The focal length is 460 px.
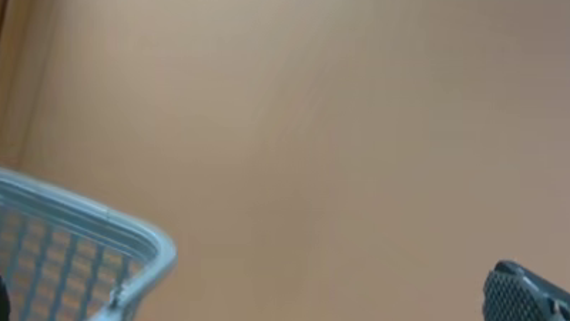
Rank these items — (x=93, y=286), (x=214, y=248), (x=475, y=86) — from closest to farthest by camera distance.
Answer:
(x=93, y=286), (x=475, y=86), (x=214, y=248)

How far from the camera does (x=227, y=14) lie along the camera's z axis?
741 mm

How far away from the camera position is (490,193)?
2.405 ft

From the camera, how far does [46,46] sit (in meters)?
0.774

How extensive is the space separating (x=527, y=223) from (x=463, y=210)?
0.093 metres

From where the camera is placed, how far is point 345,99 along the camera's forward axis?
0.739 metres

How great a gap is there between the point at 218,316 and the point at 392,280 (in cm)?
30.1

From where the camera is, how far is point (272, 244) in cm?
78.8

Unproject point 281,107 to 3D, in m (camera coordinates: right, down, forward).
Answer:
(-0.007, -0.087, 0.753)

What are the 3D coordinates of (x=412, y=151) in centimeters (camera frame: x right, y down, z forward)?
(19.7, -1.5, 73.8)

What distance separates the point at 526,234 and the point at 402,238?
0.181m

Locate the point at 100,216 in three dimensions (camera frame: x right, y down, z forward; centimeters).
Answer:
(-21.2, 6.4, 52.0)

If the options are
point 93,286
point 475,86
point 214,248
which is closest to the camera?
point 93,286

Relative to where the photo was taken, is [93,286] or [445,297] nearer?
[93,286]

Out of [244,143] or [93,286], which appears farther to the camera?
[244,143]

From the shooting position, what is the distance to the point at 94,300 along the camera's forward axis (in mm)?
533

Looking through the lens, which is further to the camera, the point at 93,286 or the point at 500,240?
the point at 500,240

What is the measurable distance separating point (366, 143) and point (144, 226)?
37.6 cm

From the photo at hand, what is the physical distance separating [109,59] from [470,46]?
23.23 inches

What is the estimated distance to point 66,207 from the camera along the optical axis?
52.3 cm

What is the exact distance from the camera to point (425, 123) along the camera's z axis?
73.0cm

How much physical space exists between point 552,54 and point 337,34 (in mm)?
313

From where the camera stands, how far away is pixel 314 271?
786 millimetres
